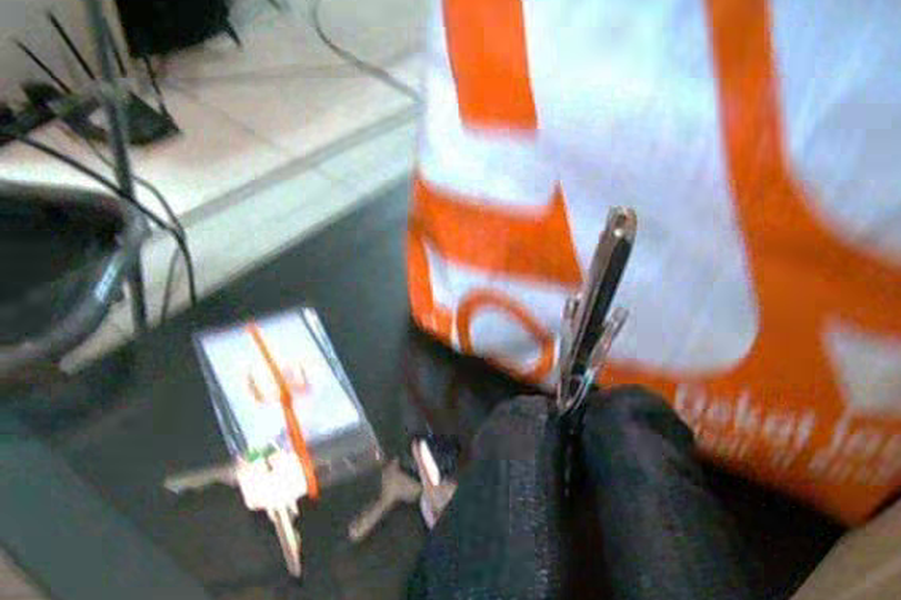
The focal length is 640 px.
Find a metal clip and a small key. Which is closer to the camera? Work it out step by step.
Metal clip: pixel (592, 327), depth ≈ 9.2 cm
Small key: pixel (401, 489), depth ≈ 29.5 cm
Comparison: 9.2 < 29.5
Closer: metal clip
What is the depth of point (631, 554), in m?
0.062
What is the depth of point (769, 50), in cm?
19.0
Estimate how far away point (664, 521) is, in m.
0.064
